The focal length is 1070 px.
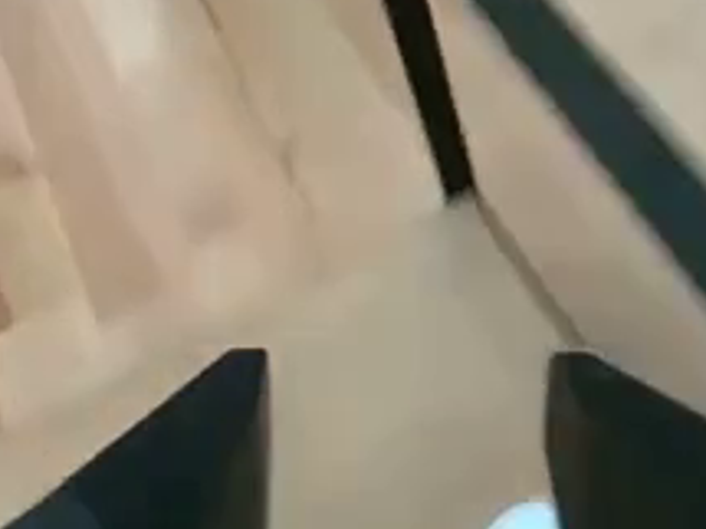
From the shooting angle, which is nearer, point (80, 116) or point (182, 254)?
point (182, 254)

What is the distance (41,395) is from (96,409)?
72 millimetres

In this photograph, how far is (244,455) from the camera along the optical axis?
0.279ft

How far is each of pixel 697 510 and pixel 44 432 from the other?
0.268 meters

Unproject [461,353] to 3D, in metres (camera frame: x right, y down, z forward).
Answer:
(0.029, 0.024, 0.293)

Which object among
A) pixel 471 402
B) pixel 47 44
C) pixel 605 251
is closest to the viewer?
pixel 471 402

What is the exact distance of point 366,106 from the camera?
0.412 m

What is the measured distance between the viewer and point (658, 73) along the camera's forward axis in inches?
15.09

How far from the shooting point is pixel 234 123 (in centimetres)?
42.4

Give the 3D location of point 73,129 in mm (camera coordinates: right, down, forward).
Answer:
(-119, -58, 448)

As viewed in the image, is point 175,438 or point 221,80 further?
point 221,80

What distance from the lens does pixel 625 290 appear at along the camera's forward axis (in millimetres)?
341

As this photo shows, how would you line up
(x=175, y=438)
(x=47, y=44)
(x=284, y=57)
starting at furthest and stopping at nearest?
(x=47, y=44) > (x=284, y=57) > (x=175, y=438)

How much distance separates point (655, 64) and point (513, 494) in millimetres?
189

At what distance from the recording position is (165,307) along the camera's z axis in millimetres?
384

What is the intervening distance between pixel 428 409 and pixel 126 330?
0.141m

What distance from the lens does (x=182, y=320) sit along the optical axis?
0.379m

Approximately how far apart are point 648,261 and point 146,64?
233 millimetres

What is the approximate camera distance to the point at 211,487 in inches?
2.98

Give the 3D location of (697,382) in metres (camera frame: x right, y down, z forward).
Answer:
(0.101, 0.034, 0.319)

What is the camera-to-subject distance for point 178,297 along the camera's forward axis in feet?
1.264

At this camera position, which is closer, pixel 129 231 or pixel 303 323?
pixel 303 323
